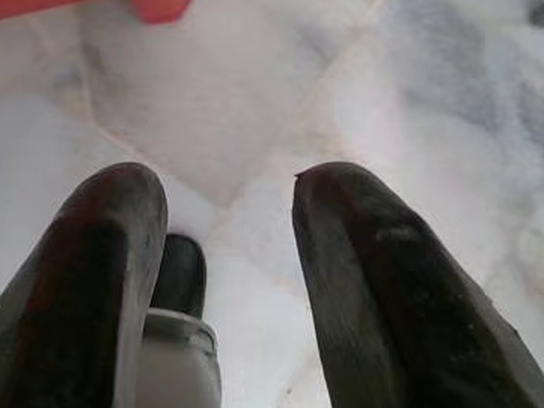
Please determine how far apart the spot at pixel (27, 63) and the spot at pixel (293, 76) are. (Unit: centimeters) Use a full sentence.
The 3D distance between the spot at pixel (27, 63) and the spot at pixel (293, 76) comes to 29.0 cm.

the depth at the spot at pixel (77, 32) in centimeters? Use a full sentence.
The distance from the camera to the spot at pixel (77, 32) comes out to 62.1 cm.

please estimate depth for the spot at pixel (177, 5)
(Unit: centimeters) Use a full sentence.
Relative to the camera, the spot at pixel (177, 5) sits at a depth of 60.6 cm.

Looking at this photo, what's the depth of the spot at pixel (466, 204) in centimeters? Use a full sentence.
The distance between the lens and the spot at pixel (466, 204) is 69.3 cm.

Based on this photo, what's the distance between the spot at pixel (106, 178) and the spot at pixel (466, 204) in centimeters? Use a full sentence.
The spot at pixel (106, 178) and the spot at pixel (466, 204) are 65.0 cm apart.

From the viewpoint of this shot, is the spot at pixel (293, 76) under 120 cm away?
Yep

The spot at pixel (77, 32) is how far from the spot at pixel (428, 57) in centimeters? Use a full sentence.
The distance from the spot at pixel (428, 57) to the spot at pixel (77, 32) is 38.9 cm.

